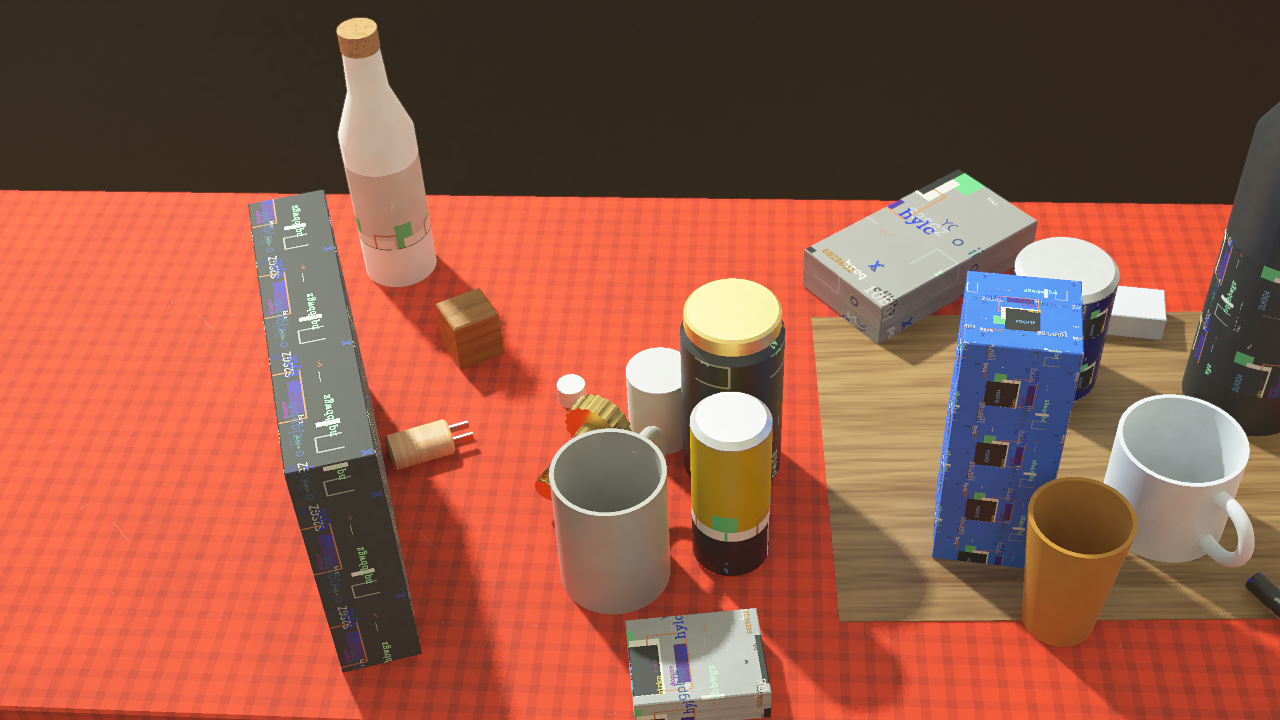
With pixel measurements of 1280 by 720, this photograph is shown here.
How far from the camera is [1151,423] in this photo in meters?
1.064

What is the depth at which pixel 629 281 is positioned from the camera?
50.35 inches

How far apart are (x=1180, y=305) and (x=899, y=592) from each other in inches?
15.14

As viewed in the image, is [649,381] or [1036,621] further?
[649,381]

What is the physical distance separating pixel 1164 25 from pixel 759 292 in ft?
2.362

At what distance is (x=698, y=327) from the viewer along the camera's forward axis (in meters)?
1.007

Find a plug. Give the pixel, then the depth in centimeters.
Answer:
(424, 443), 112.6 centimeters

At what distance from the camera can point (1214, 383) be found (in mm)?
1112

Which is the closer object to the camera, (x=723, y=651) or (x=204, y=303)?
(x=723, y=651)

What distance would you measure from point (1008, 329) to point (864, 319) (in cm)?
29.3

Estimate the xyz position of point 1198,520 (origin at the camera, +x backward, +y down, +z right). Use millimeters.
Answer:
(-1013, 106, 371)

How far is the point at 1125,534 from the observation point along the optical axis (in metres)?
0.949

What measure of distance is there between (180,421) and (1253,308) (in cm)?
79.2

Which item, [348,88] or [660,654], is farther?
[348,88]

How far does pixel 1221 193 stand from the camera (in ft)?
5.434

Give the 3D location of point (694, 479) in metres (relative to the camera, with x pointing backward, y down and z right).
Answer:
(-0.999, 0.078, 0.036)

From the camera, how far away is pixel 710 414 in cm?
97.6

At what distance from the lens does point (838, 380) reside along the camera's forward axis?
1182 mm
